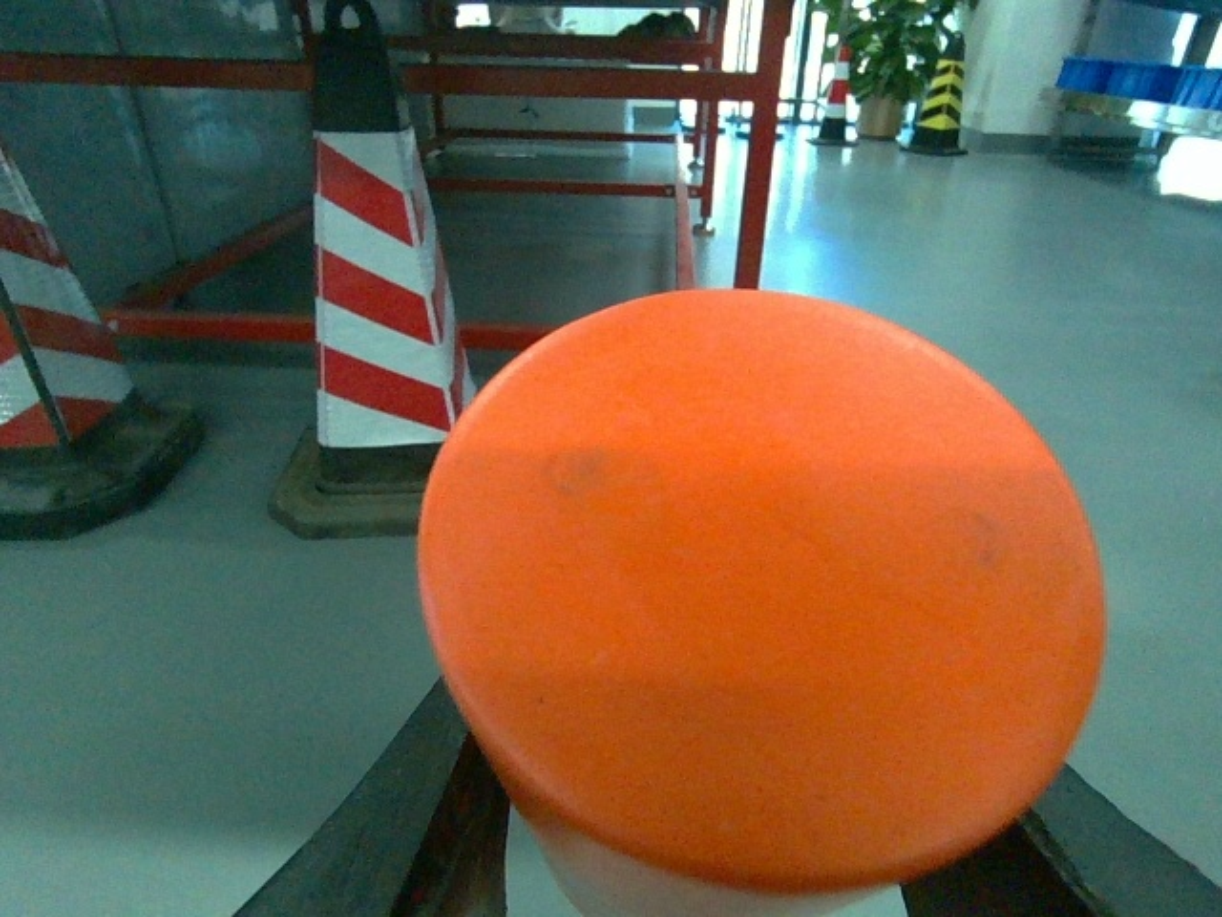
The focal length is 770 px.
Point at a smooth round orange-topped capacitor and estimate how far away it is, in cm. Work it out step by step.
Location: (764, 574)
Endpoints: (619, 305), (907, 881)
Size in pixels = sqrt((907 - 619)**2 + (881 - 305)**2) = 644 px
Physical size ~ 5.6 cm
Distance from the camera = focal length * physical size / size in pixels = 770 * 5.6 / 644 = 6.7 cm
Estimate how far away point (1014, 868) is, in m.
0.071
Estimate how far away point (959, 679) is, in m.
0.068
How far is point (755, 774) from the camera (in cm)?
6.5
